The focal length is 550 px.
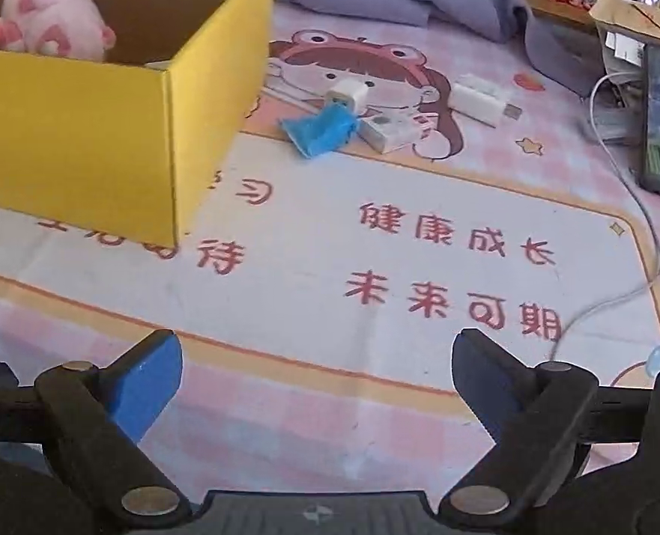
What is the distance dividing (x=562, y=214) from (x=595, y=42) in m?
0.400

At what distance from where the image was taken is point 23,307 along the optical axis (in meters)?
0.276

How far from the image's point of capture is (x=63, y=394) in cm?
8.6

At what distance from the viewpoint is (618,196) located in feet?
1.411

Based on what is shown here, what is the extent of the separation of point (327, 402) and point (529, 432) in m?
0.204

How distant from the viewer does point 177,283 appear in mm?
307

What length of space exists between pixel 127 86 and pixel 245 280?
0.127 m

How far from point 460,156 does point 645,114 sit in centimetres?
20.3

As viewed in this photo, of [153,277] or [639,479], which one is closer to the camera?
[639,479]

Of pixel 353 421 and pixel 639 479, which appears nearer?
pixel 639 479

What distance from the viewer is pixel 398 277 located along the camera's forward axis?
0.334 metres

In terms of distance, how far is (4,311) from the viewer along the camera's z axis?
10.68 inches

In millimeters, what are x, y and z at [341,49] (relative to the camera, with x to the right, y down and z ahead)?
(13, -221, 538)

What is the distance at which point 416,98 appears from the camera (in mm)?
489

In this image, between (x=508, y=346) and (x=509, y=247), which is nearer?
(x=508, y=346)

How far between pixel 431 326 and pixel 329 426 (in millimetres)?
88

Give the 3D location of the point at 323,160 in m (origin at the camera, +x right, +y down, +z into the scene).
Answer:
(-0.005, -0.078, 0.403)

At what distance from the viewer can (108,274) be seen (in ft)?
0.989

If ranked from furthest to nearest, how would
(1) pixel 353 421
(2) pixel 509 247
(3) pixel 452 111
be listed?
1. (3) pixel 452 111
2. (2) pixel 509 247
3. (1) pixel 353 421

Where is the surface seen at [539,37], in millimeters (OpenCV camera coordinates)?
(249, -265, 585)

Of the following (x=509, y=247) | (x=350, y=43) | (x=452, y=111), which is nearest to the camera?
(x=509, y=247)

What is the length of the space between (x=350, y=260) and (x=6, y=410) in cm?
26.9

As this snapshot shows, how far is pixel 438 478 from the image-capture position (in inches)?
9.99
